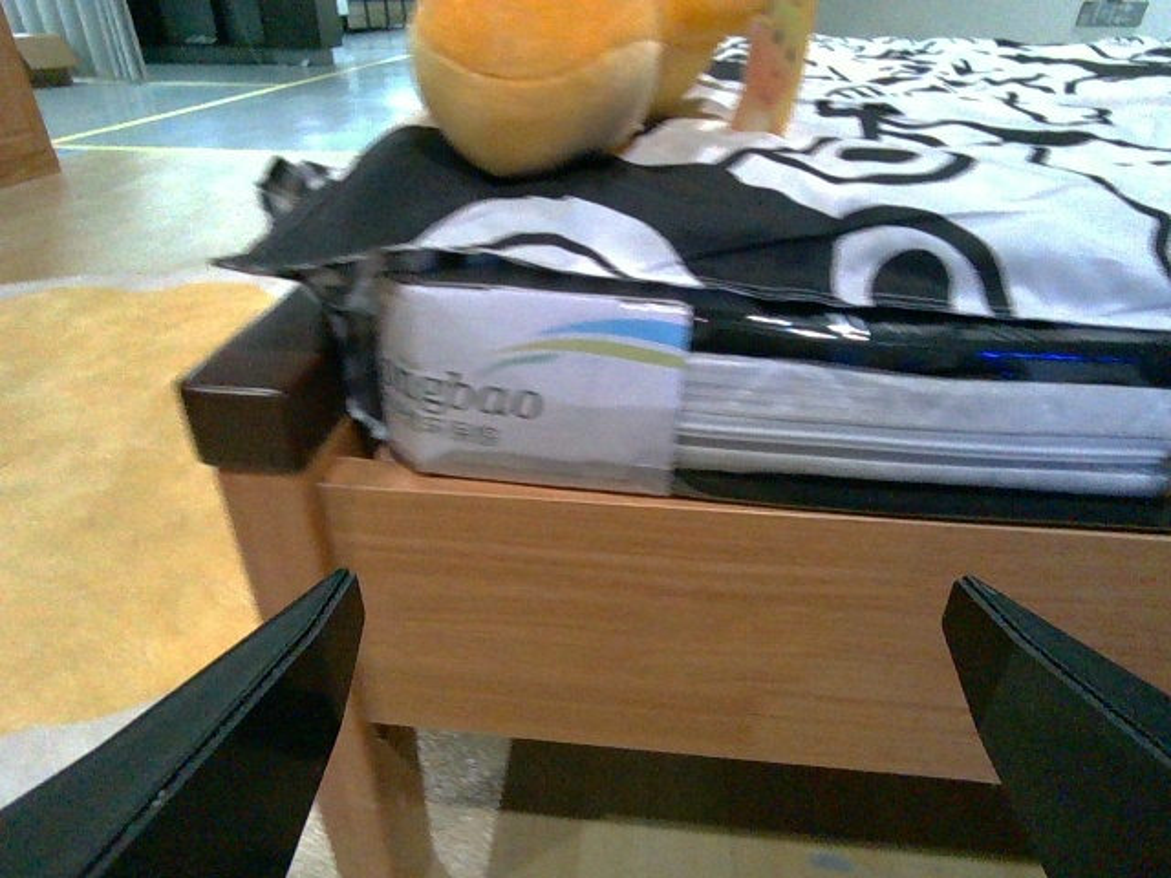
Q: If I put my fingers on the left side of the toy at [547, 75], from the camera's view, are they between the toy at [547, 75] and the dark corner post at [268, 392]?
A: yes
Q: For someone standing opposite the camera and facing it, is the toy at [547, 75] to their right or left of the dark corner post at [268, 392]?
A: left
